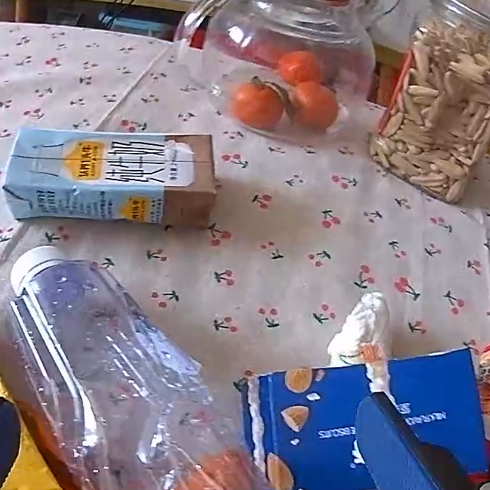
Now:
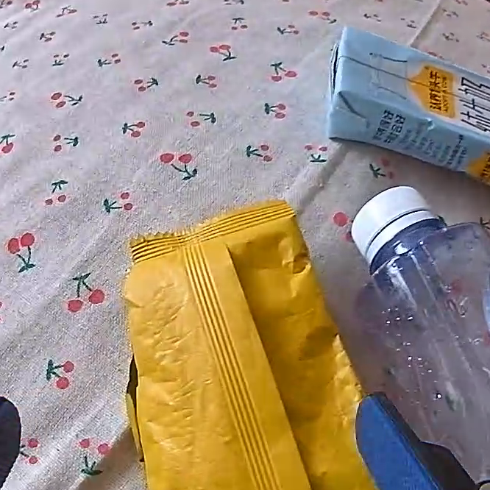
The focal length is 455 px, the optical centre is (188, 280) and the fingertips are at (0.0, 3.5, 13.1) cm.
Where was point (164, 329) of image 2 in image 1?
out of view
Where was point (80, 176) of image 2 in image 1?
out of view
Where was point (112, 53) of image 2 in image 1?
out of view
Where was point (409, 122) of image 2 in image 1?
[58, 194]
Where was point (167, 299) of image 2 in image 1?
out of view
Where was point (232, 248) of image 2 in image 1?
out of view
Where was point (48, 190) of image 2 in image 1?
out of view
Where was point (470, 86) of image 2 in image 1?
[120, 147]
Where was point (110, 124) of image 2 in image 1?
out of view
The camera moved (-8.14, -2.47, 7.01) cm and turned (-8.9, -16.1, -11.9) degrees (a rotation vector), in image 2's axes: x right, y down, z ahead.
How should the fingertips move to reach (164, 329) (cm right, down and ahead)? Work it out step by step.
Same point in image 1: out of view, so can't triangulate
Estimated depth ≈ 14.0 cm
Right of the camera = (x − centre x) × depth / focal length = (164 − 188) × 14.0 / 455 = -0.7 cm
Down from the camera = (y − centre y) × depth / focal length = (329 − 280) × 14.0 / 455 = 1.5 cm
Offset = (right, down, depth) − fingertips = (-0.7, 1.5, 14.0) − (0.0, 3.5, 13.1) = (-0.7, -2.0, 0.9) cm
If I closed now, would that point be between the fingertips? maybe
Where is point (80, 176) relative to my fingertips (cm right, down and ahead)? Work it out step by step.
Same point in image 1: out of view, so can't triangulate
Estimated depth ≈ 19.6 cm
Right of the camera ≈ -4.8 cm
Down from the camera ≈ -4.6 cm
Offset = (right, down, depth) − fingertips = (-4.8, -4.6, 19.6) − (0.0, 3.5, 13.1) = (-4.8, -8.1, 6.5) cm
If I closed now, would that point be between the fingertips? no
